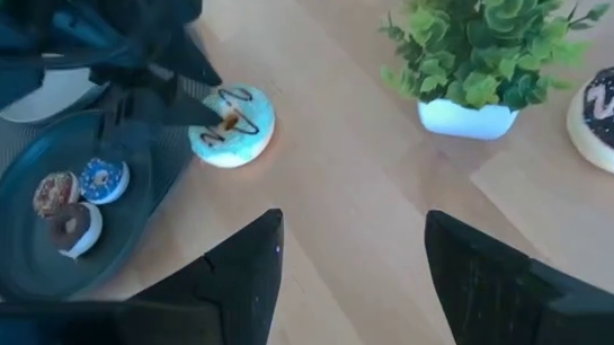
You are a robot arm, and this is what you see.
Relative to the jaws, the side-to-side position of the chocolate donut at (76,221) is 239 mm left.
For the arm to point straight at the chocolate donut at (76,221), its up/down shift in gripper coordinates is 105 mm down.
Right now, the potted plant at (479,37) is 145 mm from the gripper tips.
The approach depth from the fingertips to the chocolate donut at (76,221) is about 198 mm.
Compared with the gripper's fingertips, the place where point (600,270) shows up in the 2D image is lower.
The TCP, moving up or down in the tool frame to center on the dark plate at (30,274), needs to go 155 mm down.
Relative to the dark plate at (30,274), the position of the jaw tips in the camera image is higher.
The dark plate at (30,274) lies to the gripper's left.
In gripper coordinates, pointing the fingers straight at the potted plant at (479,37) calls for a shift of 72 mm right and 54 mm up.
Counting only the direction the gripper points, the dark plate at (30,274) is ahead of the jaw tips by 188 mm.
